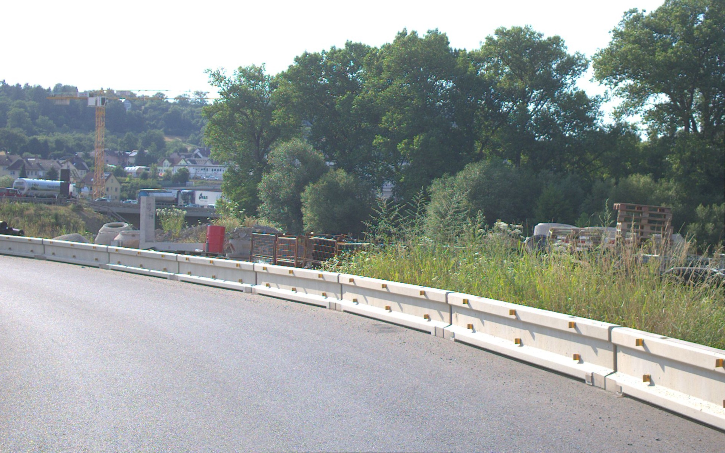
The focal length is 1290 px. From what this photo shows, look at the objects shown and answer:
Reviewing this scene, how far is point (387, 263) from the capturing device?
695 inches

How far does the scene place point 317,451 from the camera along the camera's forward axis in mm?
7966

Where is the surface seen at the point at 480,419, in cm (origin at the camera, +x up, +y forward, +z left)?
(-139, 913, -85)

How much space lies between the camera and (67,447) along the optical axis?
8364 mm

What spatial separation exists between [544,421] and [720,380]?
4.08ft

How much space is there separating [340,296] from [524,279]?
5069mm

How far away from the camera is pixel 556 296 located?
12.6 m

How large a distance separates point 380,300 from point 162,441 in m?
8.60

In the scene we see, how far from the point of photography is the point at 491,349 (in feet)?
43.2

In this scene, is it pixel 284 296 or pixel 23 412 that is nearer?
pixel 23 412

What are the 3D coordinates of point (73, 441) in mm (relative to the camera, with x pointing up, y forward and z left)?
(-1421, 8409, 1864)

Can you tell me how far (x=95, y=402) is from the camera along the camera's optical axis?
10.0m

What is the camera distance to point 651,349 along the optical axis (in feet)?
31.2

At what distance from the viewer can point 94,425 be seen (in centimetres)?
899

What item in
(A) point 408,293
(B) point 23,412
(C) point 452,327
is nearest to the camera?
(B) point 23,412

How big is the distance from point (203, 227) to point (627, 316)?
116ft

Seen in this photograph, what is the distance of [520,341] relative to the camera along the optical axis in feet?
41.1

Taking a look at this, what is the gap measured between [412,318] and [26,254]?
2018cm

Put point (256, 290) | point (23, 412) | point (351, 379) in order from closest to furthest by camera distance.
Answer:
point (23, 412), point (351, 379), point (256, 290)

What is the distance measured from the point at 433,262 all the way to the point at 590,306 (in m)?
5.57

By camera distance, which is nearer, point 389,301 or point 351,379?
point 351,379

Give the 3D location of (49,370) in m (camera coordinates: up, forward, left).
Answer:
(-1.38, 12.12, 2.91)

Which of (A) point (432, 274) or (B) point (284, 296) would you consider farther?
(B) point (284, 296)
